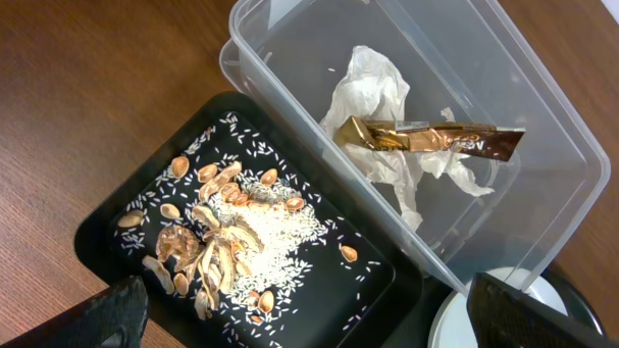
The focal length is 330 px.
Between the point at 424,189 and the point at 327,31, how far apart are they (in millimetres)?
199

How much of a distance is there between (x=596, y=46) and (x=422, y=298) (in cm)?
40.2

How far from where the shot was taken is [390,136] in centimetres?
31.4

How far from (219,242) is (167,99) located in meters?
0.142

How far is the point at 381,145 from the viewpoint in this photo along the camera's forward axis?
317mm

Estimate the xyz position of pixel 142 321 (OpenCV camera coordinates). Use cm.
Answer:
(-4.7, 4.2, 9.3)

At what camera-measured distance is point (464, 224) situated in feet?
1.239

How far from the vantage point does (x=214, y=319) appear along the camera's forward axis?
0.316 meters

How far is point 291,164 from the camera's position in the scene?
1.088ft

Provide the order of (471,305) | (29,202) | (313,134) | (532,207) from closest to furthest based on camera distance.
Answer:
(471,305) → (313,134) → (29,202) → (532,207)

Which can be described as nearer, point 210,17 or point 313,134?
point 313,134

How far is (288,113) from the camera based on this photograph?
26.7cm

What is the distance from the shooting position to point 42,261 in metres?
0.286

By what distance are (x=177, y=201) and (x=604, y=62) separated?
0.557 m

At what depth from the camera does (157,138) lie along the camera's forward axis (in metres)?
0.307

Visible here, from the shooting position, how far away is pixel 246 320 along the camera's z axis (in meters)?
0.323

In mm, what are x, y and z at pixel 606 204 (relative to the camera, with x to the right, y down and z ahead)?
(396, 41, 434)

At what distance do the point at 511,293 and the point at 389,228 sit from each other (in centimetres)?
21.6

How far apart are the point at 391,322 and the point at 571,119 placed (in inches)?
9.92

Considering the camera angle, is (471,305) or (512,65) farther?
(512,65)

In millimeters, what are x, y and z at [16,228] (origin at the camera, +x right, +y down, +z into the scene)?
(-251, 46, 282)

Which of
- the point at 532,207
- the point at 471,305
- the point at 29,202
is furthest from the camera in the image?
the point at 532,207

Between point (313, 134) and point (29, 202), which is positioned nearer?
point (313, 134)
